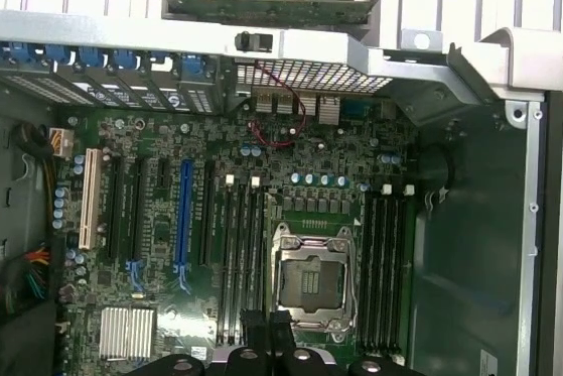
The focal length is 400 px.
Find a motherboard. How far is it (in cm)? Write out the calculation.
Position in the image: (194, 224)
Endpoints: (65, 253), (411, 244)
Size in the image = sqrt((411 - 65)^2 + (253 - 244)^2) = 346 px
Real size: about 30.5 cm
Depth = focal length * real size / size in the image = 400 * 30.5 / 346 = 35.3 cm
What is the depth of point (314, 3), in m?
0.298
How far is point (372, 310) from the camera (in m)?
0.350
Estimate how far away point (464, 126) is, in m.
0.277
